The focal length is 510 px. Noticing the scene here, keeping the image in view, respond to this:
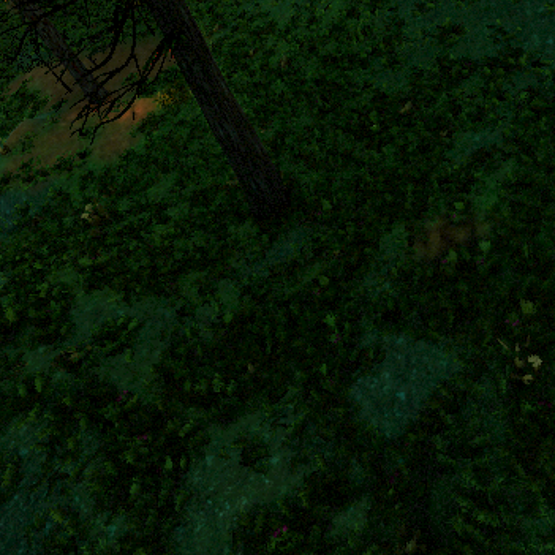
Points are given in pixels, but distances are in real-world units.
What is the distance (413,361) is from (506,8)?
8.72m

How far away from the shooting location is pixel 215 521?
7.19 metres

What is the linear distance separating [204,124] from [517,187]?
1076cm

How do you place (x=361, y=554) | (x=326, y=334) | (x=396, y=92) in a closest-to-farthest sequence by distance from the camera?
(x=361, y=554) < (x=326, y=334) < (x=396, y=92)

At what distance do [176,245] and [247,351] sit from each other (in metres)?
4.27

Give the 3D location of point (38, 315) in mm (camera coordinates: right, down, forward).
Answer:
(-4532, 614, 10717)

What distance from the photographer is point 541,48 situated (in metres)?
9.83

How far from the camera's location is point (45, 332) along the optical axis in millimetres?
10281

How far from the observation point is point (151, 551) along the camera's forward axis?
22.7 feet

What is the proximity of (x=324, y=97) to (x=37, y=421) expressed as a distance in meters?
10.1

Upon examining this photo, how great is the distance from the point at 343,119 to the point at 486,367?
8267 millimetres

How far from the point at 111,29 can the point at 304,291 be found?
5969 mm

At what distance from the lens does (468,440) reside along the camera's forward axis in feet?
22.2

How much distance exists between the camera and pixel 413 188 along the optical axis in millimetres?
10422

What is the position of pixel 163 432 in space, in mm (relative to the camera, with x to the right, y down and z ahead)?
(-1627, 2220, 8361)

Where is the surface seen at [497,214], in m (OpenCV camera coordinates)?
(3.97, -1.13, 8.64)

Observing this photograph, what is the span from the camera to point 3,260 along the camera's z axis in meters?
15.0

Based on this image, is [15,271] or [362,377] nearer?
[362,377]

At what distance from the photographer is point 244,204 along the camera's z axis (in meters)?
13.7

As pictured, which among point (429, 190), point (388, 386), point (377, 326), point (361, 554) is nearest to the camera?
point (361, 554)

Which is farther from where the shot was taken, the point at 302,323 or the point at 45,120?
the point at 45,120

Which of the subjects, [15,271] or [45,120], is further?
[45,120]

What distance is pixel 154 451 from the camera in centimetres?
818
